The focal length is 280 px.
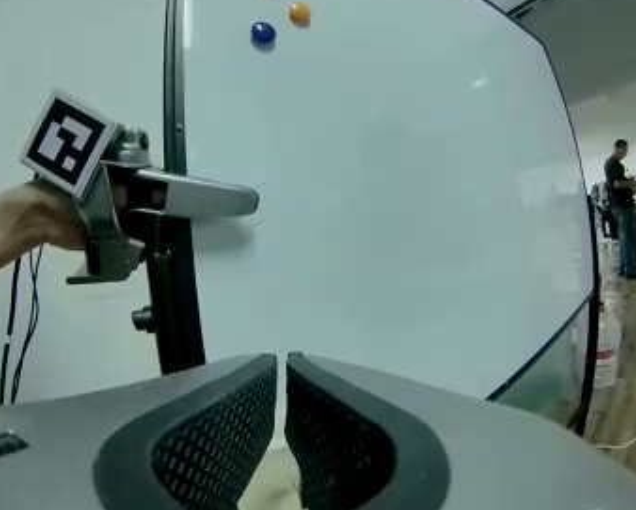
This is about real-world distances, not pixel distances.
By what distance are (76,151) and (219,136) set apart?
0.443 feet

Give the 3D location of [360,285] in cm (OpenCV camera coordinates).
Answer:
(4.9, 3.5, 33.1)

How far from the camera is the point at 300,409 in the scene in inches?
3.88

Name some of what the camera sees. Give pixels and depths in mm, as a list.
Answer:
- whiteboard [394, 162]: 355 mm

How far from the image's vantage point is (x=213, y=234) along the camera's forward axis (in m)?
0.251

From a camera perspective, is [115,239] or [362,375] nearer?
[362,375]

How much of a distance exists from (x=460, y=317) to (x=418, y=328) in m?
0.091

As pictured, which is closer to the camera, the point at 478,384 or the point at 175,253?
the point at 175,253

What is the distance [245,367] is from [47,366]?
76.4 cm

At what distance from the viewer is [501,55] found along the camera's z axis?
0.521 meters

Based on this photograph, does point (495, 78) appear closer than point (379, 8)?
No

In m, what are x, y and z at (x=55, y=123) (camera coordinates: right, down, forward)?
(-0.181, -0.085, 0.134)

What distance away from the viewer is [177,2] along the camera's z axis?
212mm

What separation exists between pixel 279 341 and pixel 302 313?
3.7 cm

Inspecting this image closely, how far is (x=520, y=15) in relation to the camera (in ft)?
3.831

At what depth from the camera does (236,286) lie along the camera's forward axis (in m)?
0.264

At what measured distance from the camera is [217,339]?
25.5 cm

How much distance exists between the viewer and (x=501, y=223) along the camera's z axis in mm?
475
